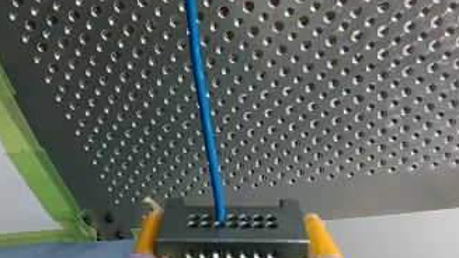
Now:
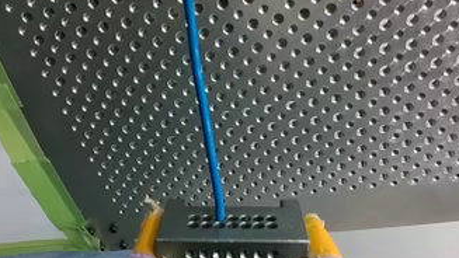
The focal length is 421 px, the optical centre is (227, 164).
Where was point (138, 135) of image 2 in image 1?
[133, 123]
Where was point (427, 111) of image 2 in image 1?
[425, 95]
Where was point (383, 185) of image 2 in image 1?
[381, 172]
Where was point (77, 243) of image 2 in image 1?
[74, 233]
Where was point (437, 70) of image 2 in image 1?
[435, 54]
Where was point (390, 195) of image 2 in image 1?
[388, 182]
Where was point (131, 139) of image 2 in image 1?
[126, 127]
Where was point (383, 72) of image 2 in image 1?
[382, 55]
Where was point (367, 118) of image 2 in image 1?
[364, 103]
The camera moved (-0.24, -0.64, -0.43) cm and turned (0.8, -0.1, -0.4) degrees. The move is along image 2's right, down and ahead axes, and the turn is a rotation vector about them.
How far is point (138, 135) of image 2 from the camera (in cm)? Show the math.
Same point in image 1: (133, 123)
Lens distortion: small
Without the rotation = (133, 123) rotated by (-0.8, 0.1, 0.4) degrees = (134, 128)
Disparity in y = 128 - 135 = -7 px, too small to triangulate
Depth by eye ≈ 41.2 cm
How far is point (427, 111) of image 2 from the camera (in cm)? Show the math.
Same point in image 1: (425, 95)
Lens distortion: small
Without the rotation = (425, 95) rotated by (-0.8, 0.1, 0.4) degrees = (426, 102)
Disparity in y = 102 - 111 = -9 px, too small to triangulate
Depth by eye ≈ 35.9 cm
